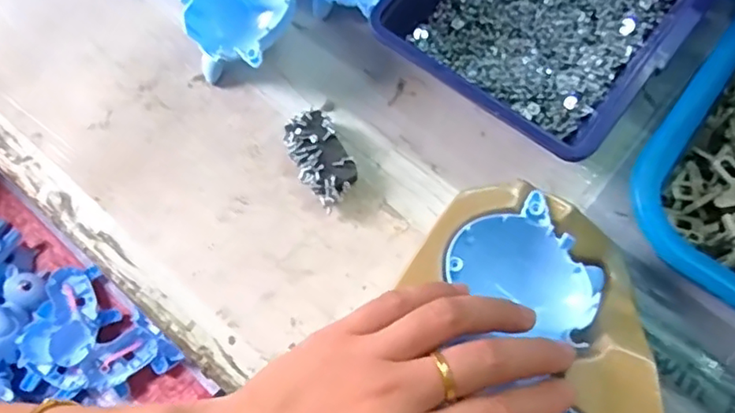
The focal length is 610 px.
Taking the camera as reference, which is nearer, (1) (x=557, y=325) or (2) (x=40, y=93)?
(1) (x=557, y=325)

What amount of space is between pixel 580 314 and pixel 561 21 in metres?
0.180

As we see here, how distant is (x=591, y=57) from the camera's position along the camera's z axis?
0.358 m

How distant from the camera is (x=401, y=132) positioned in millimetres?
374

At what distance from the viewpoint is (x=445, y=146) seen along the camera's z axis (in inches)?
14.61

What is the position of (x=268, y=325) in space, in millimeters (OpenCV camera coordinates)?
(-54, 65, 332)

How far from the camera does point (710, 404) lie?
31.1cm

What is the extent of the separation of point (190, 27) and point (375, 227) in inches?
6.71

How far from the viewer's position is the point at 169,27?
1.323 feet

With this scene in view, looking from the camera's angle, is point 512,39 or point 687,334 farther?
point 512,39

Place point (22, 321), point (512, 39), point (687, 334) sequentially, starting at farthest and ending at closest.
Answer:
1. point (22, 321)
2. point (512, 39)
3. point (687, 334)

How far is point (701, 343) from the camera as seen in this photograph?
1.066ft

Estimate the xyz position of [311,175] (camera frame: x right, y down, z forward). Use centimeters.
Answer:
(-3.2, -1.8, 34.9)

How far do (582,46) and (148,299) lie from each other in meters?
0.291

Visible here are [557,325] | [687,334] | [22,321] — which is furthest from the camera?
[22,321]

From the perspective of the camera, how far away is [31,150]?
1.230ft

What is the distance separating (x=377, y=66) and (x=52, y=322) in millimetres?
868

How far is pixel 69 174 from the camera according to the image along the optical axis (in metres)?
0.368

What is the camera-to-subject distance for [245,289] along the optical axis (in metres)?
0.341

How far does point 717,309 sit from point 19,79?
0.447m

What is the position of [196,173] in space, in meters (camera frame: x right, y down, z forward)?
(-0.104, -0.020, 0.369)

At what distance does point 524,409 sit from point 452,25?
0.767 ft

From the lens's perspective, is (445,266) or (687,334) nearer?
(445,266)
